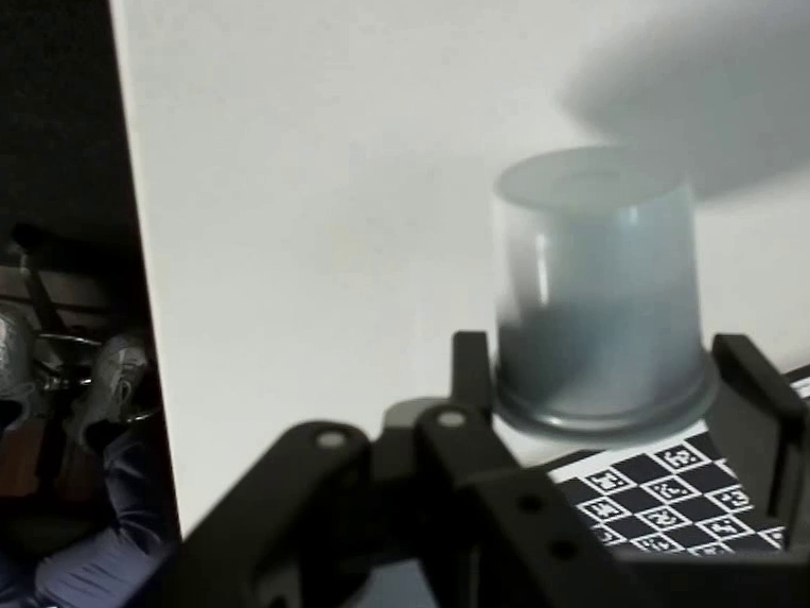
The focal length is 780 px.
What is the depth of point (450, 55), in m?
0.149
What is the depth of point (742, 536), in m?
0.377
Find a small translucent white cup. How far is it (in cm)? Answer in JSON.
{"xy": [603, 369], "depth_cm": 14.5}
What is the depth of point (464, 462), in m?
0.112
